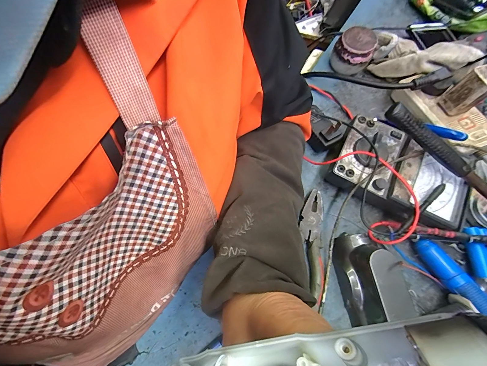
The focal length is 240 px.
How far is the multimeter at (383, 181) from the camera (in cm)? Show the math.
Opposite edges: (341, 145), (464, 210)
True span ≈ 19.7 cm
Span in the image = √((464 - 341)² + (210 - 145)²) = 139 px
Depth = focal length · true span / span in the image = 240 · 19.7 / 139 = 34.0 cm
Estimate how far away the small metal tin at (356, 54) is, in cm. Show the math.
Opposite edges: (363, 26), (343, 75)
True span ≈ 8.8 cm
Span in the image = √((363 - 343)² + (75 - 26)²) = 53 px
Depth = focal length · true span / span in the image = 240 · 8.8 / 53 = 39.8 cm
